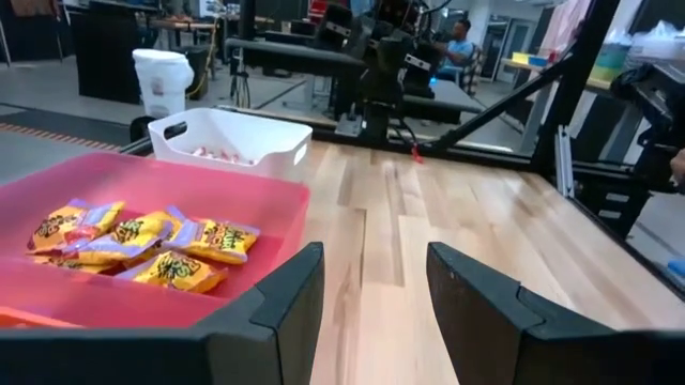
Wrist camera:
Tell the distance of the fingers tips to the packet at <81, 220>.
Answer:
12.8in
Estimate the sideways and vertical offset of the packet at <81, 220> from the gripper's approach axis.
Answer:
left: 10.0in, then down: 2.9in
